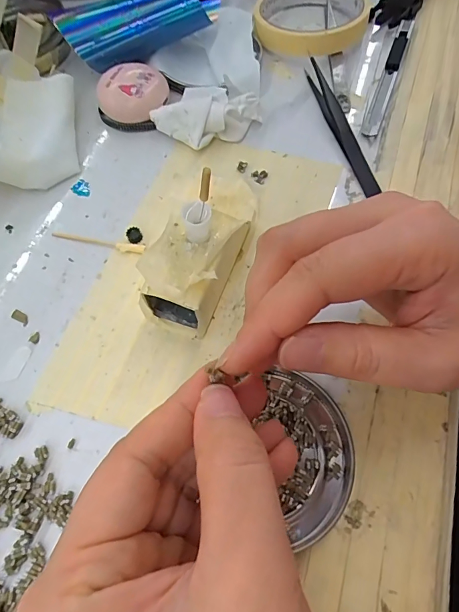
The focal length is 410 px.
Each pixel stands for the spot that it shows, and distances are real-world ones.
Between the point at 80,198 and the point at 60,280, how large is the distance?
6.0cm

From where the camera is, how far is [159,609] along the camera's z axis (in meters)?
0.096

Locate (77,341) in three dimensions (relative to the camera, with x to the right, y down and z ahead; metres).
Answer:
(-0.080, 0.019, 0.216)

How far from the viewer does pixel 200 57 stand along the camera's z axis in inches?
12.42

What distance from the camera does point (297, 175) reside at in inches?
10.42

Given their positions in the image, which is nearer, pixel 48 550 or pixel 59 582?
pixel 59 582

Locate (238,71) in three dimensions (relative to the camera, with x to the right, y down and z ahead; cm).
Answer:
(0.7, -17.3, 30.2)

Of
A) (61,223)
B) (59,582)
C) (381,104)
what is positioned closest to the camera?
(59,582)

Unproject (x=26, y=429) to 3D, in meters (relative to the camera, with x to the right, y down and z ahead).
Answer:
(-0.097, 0.059, 0.195)

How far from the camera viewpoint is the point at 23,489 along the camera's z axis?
17.9cm

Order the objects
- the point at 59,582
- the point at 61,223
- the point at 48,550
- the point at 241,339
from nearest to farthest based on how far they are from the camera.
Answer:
the point at 59,582
the point at 241,339
the point at 48,550
the point at 61,223

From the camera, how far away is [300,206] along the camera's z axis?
25.4cm

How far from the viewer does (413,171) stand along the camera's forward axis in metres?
0.259

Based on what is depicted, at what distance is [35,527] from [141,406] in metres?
0.065

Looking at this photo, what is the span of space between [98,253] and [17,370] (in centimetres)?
7.8

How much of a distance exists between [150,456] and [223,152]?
0.698 ft

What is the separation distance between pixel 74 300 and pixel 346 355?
0.157m

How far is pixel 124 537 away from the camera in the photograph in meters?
0.108

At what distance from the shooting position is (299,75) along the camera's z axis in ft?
1.008

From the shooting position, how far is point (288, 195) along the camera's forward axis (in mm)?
258

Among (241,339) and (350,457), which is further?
(350,457)

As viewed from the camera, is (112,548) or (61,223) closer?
(112,548)

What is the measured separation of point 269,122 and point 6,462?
0.856 ft
